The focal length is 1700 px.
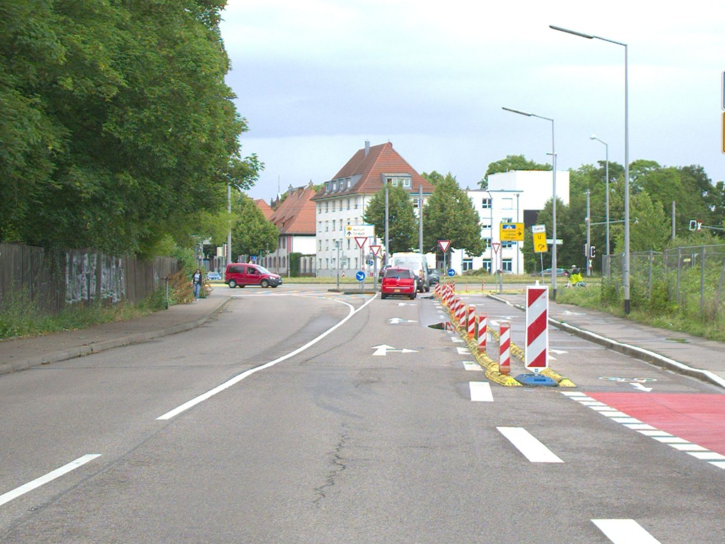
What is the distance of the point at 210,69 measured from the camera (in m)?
40.3

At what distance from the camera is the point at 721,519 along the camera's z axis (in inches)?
392

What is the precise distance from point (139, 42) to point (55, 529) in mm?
28818

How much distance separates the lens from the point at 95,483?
11.2m

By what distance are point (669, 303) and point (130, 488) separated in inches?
1561

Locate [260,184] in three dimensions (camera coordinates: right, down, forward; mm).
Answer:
(-3122, -2684, 52186)

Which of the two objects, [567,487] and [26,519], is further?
[567,487]

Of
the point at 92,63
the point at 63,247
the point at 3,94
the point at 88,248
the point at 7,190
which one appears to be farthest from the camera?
the point at 88,248

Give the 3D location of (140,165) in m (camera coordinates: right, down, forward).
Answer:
(-4.95, -2.36, 37.91)

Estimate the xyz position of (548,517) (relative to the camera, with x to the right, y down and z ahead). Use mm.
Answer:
(1084, 1421, 9863)

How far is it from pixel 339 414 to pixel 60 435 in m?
3.15

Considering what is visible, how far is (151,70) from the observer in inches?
1469

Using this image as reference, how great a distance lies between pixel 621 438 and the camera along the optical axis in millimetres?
14700

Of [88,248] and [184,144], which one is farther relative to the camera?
[88,248]

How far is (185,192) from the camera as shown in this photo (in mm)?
41418

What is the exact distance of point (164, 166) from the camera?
4035cm

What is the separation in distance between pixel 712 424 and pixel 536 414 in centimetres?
176

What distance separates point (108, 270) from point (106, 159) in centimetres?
895

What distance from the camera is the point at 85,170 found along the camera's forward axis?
37169 millimetres

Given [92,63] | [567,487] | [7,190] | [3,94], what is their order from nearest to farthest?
[567,487] < [3,94] < [92,63] < [7,190]

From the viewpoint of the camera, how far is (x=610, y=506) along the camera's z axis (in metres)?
10.3

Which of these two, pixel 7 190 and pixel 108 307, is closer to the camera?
pixel 7 190

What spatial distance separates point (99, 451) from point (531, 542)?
5.09 metres
